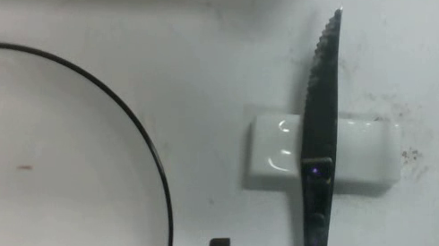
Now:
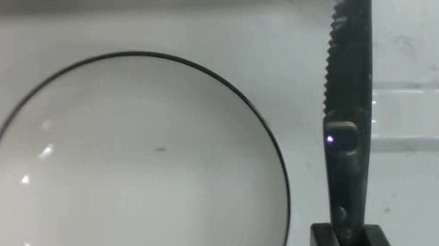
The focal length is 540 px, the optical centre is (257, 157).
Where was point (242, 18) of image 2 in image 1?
[150, 19]
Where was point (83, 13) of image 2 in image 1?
out of view
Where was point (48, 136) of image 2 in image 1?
out of view
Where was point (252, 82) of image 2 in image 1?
[154, 96]
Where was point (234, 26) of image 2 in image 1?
[139, 28]
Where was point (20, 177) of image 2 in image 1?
out of view
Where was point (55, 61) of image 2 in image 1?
out of view
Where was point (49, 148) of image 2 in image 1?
out of view
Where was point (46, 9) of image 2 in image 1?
out of view
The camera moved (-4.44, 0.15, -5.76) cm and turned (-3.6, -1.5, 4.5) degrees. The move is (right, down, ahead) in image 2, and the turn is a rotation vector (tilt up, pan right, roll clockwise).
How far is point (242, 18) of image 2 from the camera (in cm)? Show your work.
Same point in image 1: (150, 19)
Lens distortion: small
Corrected for the turn = (150, 19) rotated by (3.6, 1.5, -4.5) degrees = (151, -8)
Shift in x = 151 - 242 = -91 px
Pixels from centre = 151 - 257 = -106 px
Depth = (focal length · move right - pixels from centre · move ahead) / shift = (540 · (-4.44) - (-106) · (-5.76)) / (-91) = (-2397.6 - 610.56) / (-91) = -3008.16 / (-91) = 33.1 cm
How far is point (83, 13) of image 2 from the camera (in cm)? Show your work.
Same point in image 1: out of view, so can't triangulate
Estimated depth ≈ 33.7 cm
